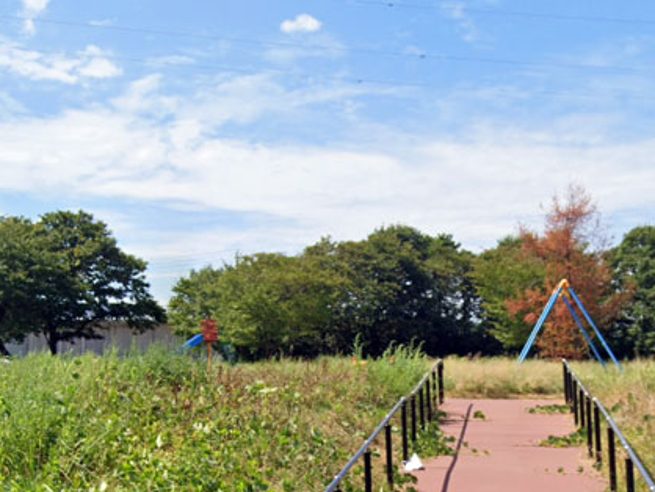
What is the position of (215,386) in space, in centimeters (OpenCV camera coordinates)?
(-134, 168, 1076)

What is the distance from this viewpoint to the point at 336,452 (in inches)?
385

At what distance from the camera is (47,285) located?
152 feet

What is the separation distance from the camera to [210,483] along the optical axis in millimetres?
7430

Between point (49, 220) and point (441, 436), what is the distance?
43.8 meters

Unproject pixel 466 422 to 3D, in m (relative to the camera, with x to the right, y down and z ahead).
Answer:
(2.23, 2.84, 14.40)

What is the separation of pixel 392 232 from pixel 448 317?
240 inches

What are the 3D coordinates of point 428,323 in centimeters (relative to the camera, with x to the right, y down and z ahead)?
(570, 439, 5075)

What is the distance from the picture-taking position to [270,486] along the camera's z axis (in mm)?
8046

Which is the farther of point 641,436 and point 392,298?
point 392,298

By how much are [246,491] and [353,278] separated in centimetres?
4312

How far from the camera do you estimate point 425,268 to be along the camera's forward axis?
5212 centimetres

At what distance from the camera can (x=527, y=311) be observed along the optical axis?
132 ft

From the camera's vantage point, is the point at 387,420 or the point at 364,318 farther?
the point at 364,318

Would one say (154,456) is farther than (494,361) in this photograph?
No

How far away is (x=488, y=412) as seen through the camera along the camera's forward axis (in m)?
15.9

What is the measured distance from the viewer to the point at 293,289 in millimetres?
44425

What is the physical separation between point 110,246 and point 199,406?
143 ft

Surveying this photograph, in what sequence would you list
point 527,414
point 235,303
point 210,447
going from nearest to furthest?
1. point 210,447
2. point 527,414
3. point 235,303

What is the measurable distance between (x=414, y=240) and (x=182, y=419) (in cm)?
4640

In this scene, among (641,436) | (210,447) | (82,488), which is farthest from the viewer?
(641,436)

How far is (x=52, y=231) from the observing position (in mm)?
50974

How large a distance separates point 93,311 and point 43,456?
43.7 metres
